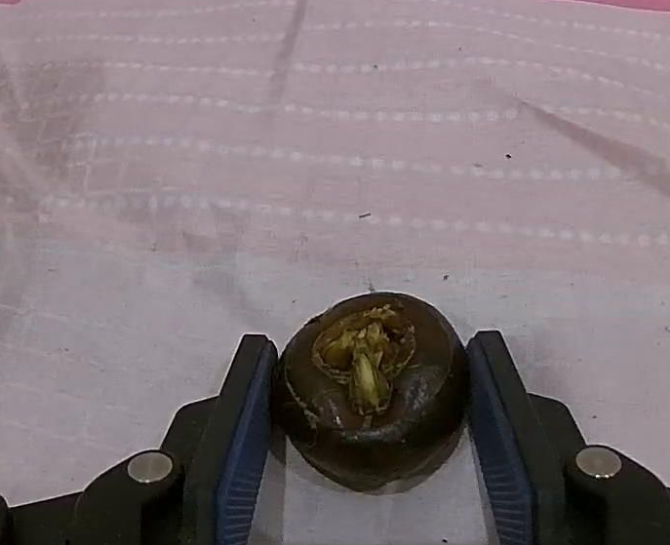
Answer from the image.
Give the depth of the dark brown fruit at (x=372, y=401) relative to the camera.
104 mm
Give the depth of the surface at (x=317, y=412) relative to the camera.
106 mm
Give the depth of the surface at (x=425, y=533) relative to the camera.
108 mm
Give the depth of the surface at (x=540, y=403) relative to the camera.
95 mm
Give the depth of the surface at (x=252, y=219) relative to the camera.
152 mm
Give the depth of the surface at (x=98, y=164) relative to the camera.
169 mm
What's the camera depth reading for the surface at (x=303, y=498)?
114 mm
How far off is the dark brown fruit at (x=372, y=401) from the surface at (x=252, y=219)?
66 mm
